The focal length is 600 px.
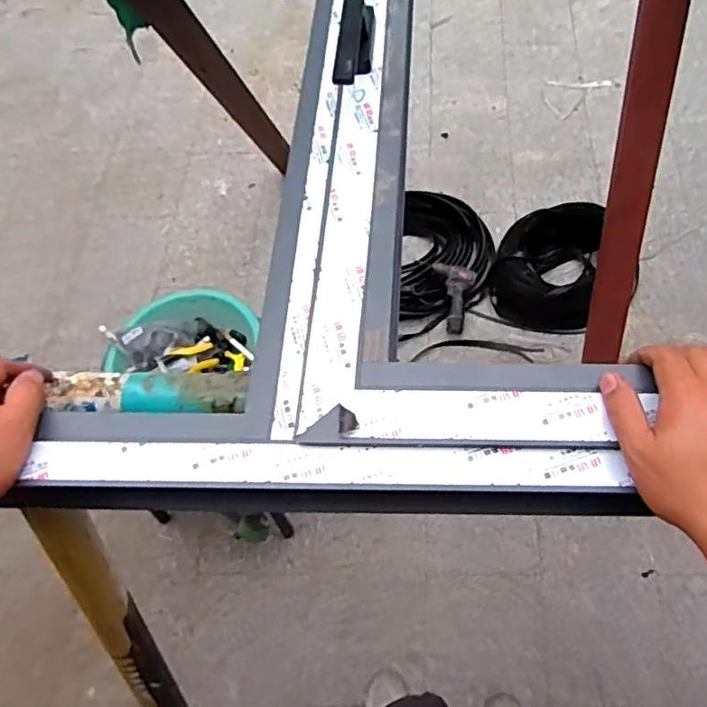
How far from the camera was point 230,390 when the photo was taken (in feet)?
1.966

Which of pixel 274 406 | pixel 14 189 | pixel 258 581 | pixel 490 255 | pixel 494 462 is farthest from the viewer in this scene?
pixel 14 189

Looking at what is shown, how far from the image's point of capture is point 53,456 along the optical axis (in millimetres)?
503

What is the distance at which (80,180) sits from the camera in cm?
225.3

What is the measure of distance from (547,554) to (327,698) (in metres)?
0.638

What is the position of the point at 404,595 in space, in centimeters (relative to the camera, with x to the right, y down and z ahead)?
(13.0, 60.2, 147.0)

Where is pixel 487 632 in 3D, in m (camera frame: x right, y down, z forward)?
(0.328, 0.684, 1.421)

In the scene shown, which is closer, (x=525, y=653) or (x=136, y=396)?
(x=136, y=396)

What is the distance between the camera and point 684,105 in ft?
6.911

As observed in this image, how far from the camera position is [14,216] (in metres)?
2.205

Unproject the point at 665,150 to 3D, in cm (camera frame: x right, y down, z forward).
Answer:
(113.8, -74.1, 207.5)

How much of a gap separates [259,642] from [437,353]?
2.954 ft

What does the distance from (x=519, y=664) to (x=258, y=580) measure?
2.238 ft

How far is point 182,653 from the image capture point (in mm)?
1492

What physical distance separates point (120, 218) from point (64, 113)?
0.606 metres

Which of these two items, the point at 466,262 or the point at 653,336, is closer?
the point at 653,336

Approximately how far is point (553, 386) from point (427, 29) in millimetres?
2471

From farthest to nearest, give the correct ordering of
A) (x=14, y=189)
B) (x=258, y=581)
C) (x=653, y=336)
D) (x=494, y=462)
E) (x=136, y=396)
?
(x=14, y=189)
(x=653, y=336)
(x=258, y=581)
(x=136, y=396)
(x=494, y=462)

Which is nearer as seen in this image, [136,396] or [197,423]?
[197,423]

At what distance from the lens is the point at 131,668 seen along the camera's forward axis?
884 mm

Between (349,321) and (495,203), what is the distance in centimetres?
168.3

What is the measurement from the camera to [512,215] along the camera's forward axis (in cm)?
199.8

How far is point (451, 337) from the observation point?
5.817 ft
